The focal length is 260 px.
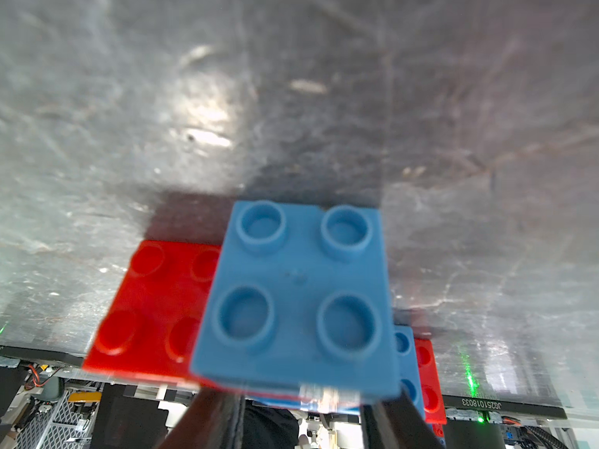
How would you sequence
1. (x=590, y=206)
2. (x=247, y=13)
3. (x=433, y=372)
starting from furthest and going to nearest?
(x=433, y=372) → (x=590, y=206) → (x=247, y=13)

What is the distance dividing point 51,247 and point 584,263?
0.527ft

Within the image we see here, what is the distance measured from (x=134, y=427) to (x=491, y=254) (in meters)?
0.110

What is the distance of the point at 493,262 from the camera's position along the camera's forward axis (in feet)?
0.241

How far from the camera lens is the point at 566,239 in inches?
2.47

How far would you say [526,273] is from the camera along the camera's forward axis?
7.7cm

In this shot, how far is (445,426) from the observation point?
12.07 inches

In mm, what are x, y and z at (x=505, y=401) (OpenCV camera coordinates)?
(234, 187, 303)

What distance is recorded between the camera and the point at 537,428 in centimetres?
37.4

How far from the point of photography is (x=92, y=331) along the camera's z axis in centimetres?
19.9

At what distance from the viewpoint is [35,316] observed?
0.175 m

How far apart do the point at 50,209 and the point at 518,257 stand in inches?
4.99

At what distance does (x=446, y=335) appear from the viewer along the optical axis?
0.427 feet

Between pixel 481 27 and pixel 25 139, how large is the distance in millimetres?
80

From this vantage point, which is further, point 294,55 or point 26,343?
point 26,343

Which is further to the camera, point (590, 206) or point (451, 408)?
point (451, 408)

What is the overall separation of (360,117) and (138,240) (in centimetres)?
7.3

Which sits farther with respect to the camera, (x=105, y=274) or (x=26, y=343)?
(x=26, y=343)

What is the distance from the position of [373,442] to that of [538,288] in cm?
6.7

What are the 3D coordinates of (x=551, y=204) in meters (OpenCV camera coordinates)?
(0.052, -0.004, 0.054)

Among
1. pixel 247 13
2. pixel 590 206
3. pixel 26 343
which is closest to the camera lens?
pixel 247 13

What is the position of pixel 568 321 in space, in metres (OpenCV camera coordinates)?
(0.105, 0.035, 0.103)

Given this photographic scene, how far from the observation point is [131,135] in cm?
4.8
